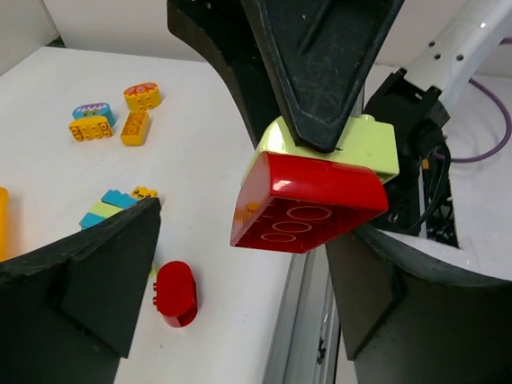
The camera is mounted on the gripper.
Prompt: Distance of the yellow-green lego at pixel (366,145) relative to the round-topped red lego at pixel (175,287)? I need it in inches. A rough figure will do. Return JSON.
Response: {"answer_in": 12}

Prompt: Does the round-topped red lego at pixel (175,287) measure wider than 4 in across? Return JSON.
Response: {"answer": false}

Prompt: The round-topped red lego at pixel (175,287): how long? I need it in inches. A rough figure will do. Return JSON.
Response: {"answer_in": 3}

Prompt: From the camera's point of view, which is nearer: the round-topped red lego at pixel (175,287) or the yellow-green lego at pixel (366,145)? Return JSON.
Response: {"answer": "yellow-green lego"}

